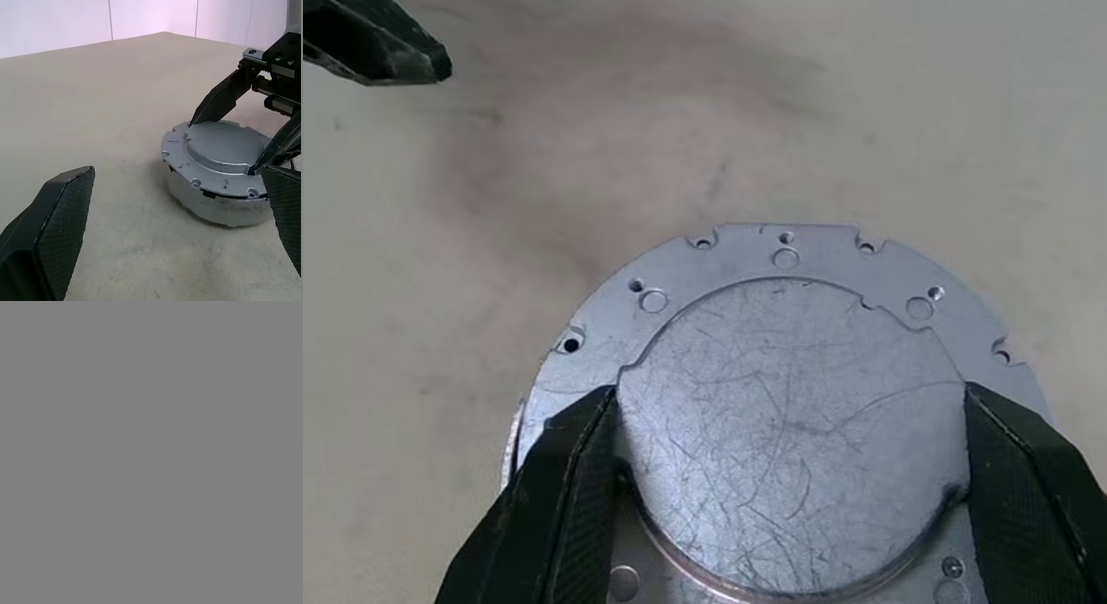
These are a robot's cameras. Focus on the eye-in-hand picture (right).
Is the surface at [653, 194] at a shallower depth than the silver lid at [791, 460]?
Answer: No
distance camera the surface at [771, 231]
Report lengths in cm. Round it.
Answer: 12
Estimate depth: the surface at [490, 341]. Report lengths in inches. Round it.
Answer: 6
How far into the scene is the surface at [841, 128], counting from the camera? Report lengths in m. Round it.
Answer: 0.20
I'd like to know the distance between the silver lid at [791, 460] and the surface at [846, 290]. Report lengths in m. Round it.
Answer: 0.03
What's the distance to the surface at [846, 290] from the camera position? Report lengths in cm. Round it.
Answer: 11
